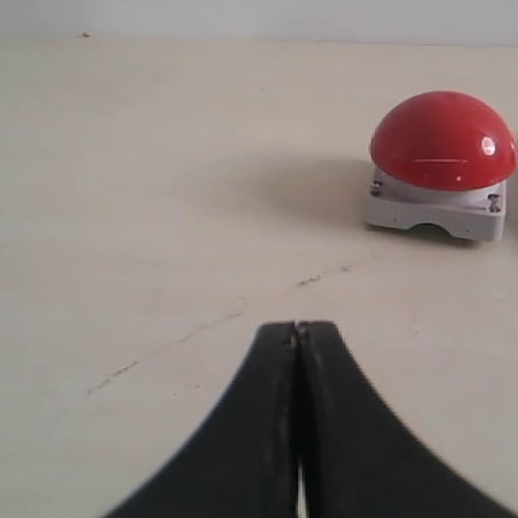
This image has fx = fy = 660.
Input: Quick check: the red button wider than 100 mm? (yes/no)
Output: no
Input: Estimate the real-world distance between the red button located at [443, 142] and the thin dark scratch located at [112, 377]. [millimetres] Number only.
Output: 204
